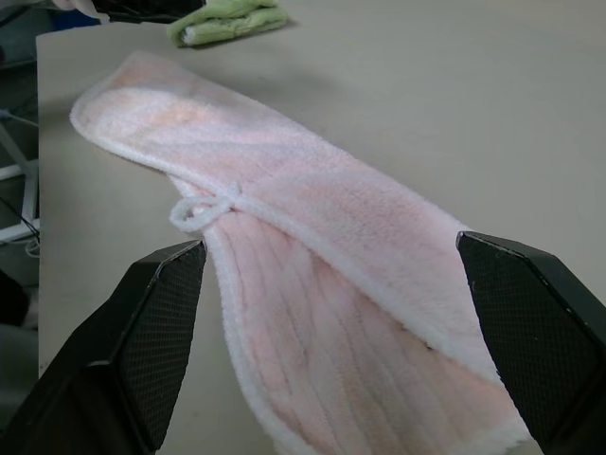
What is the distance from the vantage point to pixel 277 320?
0.606ft

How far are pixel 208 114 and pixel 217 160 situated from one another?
7.0 centimetres

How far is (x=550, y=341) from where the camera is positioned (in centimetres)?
6.6

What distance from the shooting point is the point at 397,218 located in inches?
8.95

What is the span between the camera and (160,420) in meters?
0.07

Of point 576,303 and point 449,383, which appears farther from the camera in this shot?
point 449,383

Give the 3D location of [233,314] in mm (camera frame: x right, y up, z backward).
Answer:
(-33, -44, -188)

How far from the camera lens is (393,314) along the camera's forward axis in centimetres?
18.2

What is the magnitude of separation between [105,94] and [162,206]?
19.4cm

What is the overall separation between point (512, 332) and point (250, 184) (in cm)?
20.3

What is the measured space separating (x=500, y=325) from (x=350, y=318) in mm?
105

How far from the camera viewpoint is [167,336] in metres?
0.07

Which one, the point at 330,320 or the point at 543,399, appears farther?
the point at 330,320

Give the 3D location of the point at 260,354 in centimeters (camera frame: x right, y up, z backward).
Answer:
(-1.7, -5.9, -17.3)

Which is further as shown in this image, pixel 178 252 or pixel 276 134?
pixel 276 134

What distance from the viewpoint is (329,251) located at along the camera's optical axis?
0.21 meters

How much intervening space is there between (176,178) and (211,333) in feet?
0.45

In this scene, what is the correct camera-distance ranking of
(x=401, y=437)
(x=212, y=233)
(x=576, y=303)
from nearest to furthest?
(x=576, y=303), (x=401, y=437), (x=212, y=233)

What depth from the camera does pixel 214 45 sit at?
1.545 feet

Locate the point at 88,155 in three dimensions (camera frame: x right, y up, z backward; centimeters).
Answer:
(-17.8, 6.0, -31.5)

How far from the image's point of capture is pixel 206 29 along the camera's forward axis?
0.45m

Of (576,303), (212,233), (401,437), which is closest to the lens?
(576,303)

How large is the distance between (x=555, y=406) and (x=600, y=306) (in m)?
0.02
